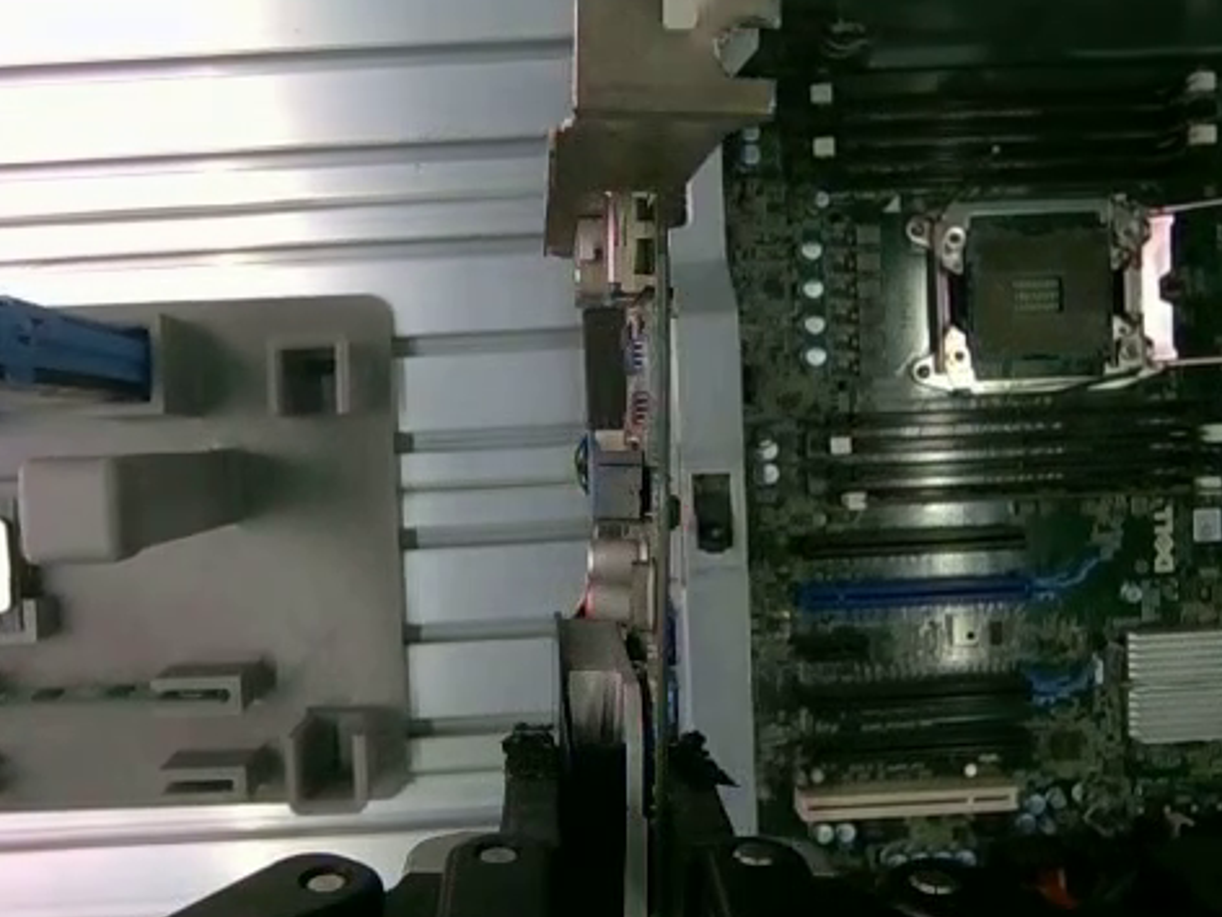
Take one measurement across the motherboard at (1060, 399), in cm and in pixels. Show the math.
Physical span: about 30.7 cm
Endpoints: (1060, 68), (1060, 832)
Apparent span = 832 - 68 = 764 px
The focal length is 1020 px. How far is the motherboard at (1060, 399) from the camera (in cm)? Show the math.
Depth = focal length * physical span / apparent span = 1020 * 30.7 / 764 = 41.0 cm
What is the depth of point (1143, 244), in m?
0.40
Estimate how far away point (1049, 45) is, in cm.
38.8
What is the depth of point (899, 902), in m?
0.10
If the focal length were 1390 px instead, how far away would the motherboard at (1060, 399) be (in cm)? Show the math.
Depth = focal length * physical span / apparent span = 1390 * 30.7 / 764 = 55.9 cm
